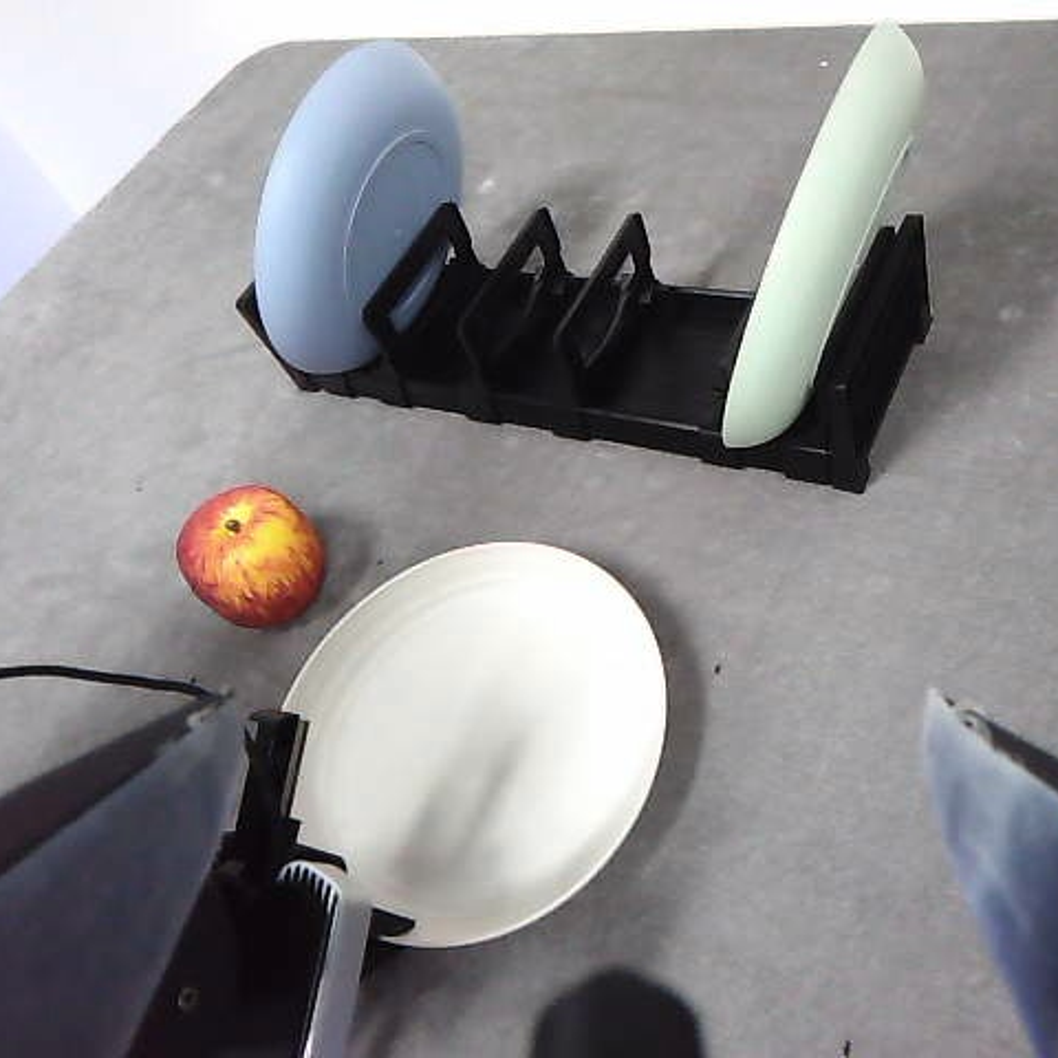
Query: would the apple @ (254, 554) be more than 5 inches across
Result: no
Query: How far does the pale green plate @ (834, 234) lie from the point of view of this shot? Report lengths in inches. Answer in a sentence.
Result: Looking through the camera, the pale green plate @ (834, 234) is about 15.0 inches away.
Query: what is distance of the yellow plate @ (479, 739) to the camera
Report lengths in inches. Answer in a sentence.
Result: The distance between the lens and the yellow plate @ (479, 739) is 19.0 inches.
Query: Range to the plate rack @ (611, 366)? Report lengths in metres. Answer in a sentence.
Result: The plate rack @ (611, 366) lies at roughly 0.595 metres from the camera.
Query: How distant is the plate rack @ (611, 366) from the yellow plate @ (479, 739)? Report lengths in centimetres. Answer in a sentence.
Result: The estimated distance from the plate rack @ (611, 366) to the yellow plate @ (479, 739) is 23.8 centimetres.
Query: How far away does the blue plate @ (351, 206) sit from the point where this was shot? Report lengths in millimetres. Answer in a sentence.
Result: Looking through the camera, the blue plate @ (351, 206) is about 529 millimetres away.
